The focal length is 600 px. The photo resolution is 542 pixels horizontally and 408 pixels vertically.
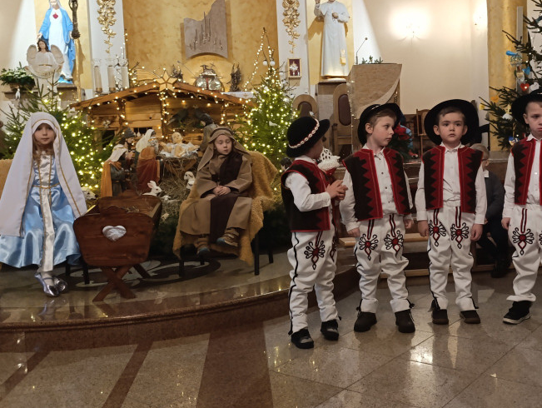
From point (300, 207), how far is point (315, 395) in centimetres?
128

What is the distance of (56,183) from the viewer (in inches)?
229

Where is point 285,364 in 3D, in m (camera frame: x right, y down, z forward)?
(0.10, 1.06, 4.02)

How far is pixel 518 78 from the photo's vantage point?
6629 millimetres

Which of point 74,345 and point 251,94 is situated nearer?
point 74,345

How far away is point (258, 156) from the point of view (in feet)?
21.6

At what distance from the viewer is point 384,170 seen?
4442mm

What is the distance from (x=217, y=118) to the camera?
1249 centimetres

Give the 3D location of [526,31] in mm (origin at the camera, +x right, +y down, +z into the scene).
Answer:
(2915, -1975, 6540)

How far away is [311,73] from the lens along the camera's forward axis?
612 inches

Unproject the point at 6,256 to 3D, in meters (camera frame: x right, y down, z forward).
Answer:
(-2.33, 0.46, 5.60)

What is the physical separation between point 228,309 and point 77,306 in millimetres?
1270

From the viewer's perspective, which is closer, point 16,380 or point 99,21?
point 16,380

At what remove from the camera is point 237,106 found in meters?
12.4

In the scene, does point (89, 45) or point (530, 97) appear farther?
point (89, 45)

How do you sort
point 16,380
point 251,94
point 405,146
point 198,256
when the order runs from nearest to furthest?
1. point 16,380
2. point 198,256
3. point 405,146
4. point 251,94

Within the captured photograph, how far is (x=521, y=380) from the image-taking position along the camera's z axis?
3420 mm

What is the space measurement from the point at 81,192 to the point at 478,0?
13294 mm

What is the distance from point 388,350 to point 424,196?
1221 mm

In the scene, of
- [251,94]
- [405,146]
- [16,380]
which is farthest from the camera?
[251,94]

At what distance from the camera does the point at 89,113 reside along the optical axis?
39.9 feet

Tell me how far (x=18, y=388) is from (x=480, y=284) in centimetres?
407

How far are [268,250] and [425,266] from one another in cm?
171
